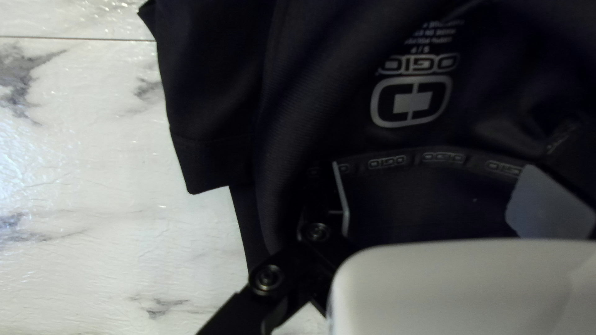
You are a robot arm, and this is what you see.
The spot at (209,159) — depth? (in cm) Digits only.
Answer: 16.1
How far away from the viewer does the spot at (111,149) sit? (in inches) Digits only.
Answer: 8.4
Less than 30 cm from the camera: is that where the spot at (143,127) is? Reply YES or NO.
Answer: YES.
